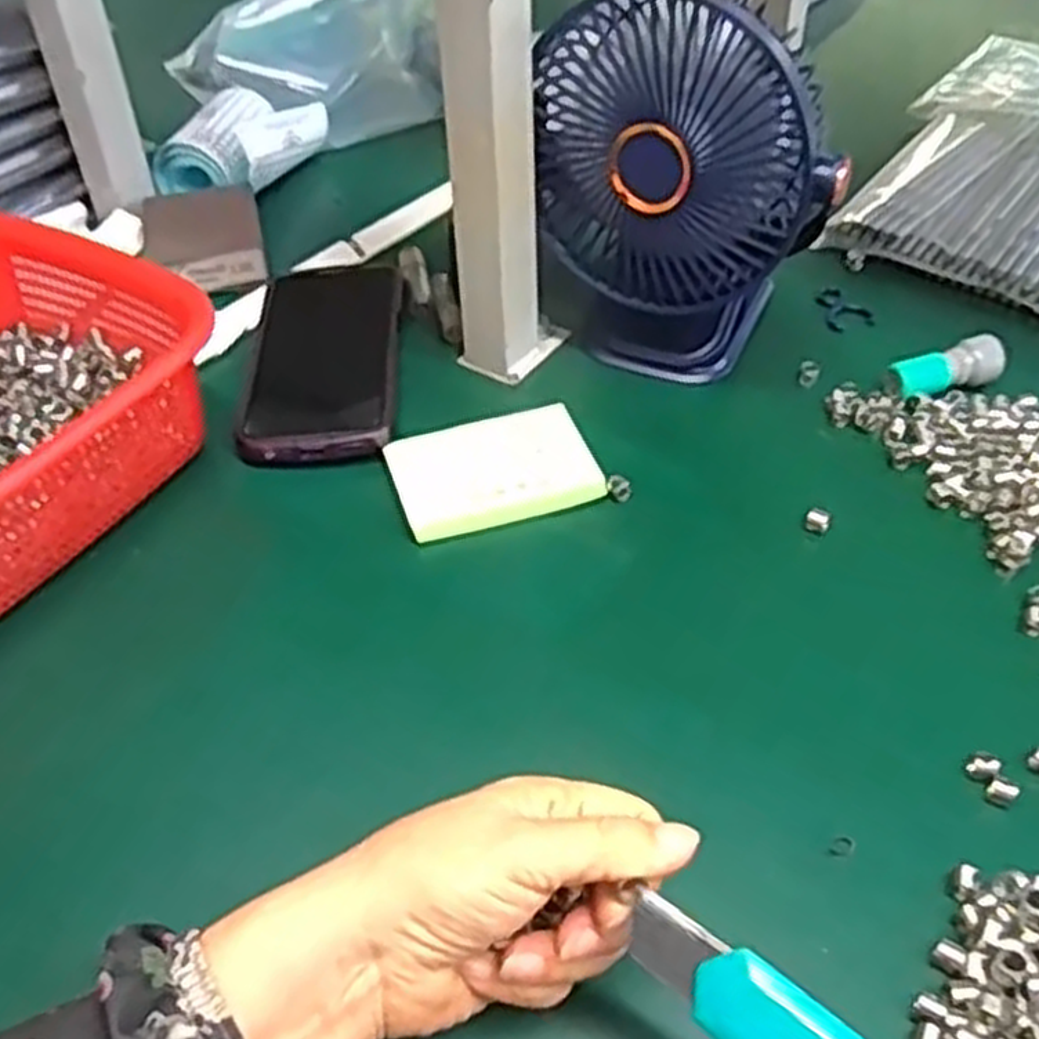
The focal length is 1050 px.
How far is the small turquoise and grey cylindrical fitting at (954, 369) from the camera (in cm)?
55.7
